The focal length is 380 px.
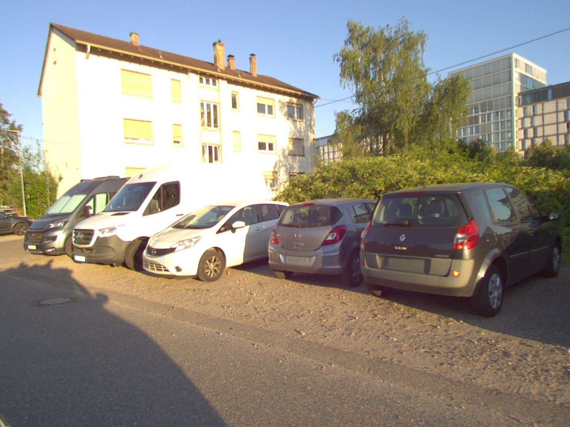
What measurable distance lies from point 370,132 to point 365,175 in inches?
463

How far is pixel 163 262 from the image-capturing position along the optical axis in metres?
6.91

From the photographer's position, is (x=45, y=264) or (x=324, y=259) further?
(x=45, y=264)

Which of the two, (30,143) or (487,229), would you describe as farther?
(30,143)

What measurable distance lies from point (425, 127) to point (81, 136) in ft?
62.3

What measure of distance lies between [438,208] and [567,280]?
10.6 ft

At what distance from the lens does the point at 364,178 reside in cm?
1243

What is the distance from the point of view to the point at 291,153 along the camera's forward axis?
3033cm

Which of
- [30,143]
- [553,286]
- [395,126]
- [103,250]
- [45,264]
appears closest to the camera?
[553,286]

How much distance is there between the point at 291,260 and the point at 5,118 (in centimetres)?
7186

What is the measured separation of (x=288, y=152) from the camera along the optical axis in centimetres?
3004

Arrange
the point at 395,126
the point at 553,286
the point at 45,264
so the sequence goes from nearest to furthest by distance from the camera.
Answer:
the point at 553,286
the point at 45,264
the point at 395,126

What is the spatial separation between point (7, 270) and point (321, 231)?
30.0 ft

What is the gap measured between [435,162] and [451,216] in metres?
10.0

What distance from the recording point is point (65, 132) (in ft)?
71.8

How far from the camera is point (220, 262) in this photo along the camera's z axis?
735 centimetres

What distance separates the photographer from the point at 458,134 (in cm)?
1987

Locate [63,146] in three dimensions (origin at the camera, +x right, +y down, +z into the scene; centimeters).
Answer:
(-1349, -398, 2239)

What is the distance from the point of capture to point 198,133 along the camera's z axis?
24.2 meters

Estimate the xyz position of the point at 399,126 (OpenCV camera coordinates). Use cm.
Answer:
(611, -450, 2027)

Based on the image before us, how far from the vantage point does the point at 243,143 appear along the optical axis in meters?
27.1

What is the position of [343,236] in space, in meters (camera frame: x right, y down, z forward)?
(0.95, 0.37, 6.15)

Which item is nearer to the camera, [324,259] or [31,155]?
[324,259]
